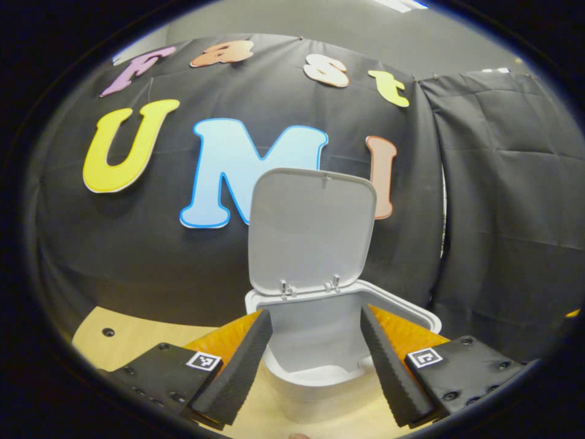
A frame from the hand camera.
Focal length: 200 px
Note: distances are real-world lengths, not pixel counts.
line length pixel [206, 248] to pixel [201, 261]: 4.6 cm
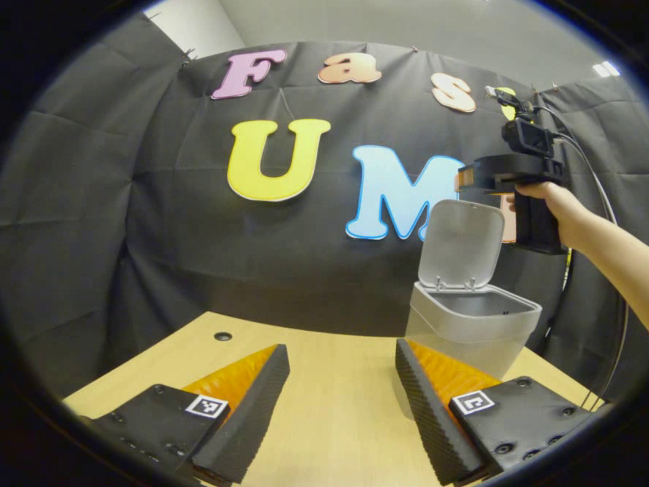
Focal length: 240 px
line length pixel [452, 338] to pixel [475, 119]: 87.5 cm
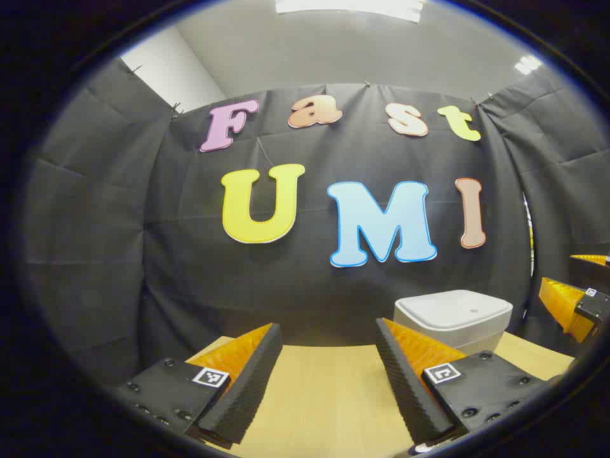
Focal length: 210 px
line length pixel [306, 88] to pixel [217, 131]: 53.5 cm
